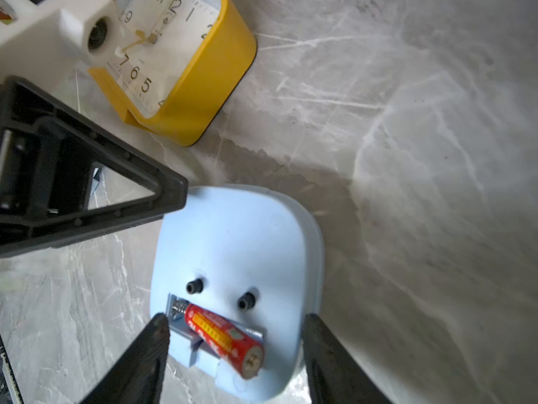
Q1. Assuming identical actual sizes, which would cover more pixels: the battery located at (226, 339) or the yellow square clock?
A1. the battery

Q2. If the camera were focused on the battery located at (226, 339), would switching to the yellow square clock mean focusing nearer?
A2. no

